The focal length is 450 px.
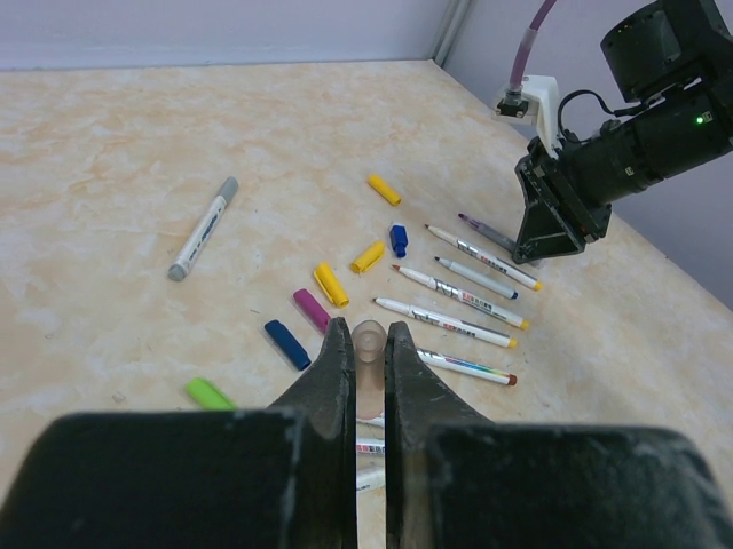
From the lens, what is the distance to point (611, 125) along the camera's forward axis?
0.357 m

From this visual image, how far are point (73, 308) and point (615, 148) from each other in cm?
41.2

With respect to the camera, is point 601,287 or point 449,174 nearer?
point 601,287

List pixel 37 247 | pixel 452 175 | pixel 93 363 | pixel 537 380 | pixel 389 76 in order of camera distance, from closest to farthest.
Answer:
pixel 93 363
pixel 37 247
pixel 537 380
pixel 452 175
pixel 389 76

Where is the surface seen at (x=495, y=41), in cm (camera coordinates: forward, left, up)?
(73.4, -20.3, 38.6)

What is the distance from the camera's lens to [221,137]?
0.456 metres

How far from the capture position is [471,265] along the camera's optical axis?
1.471 feet

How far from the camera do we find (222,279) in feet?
1.132

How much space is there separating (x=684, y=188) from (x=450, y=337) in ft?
1.457

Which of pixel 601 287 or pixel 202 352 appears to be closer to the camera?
pixel 202 352

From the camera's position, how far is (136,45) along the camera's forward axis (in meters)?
0.509

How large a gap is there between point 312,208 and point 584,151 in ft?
0.806

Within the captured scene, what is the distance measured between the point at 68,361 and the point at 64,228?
115 millimetres

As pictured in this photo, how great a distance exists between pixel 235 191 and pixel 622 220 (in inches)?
20.32

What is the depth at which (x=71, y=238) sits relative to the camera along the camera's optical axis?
32.6 cm

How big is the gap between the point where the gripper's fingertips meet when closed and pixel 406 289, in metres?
0.252

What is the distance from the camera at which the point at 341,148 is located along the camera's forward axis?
1.680ft

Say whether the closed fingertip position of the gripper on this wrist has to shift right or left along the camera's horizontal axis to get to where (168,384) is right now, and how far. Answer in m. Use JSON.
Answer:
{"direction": "left", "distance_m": 0.129}

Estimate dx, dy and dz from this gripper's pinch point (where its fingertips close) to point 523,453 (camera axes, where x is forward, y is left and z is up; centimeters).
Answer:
(-11.7, -1.0, 0.6)

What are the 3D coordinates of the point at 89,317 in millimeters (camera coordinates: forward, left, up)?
(293, 187, -28)

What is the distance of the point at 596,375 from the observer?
40.5 centimetres

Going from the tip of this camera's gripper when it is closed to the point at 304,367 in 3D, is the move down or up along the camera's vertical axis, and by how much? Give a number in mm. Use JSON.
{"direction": "down", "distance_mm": 46}

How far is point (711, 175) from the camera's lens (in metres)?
0.567

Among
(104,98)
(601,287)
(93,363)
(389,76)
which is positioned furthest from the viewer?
(389,76)

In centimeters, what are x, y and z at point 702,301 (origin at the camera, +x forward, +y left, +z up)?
(54.6, -40.8, -3.2)

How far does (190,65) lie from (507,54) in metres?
0.491

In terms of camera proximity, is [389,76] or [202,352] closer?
[202,352]
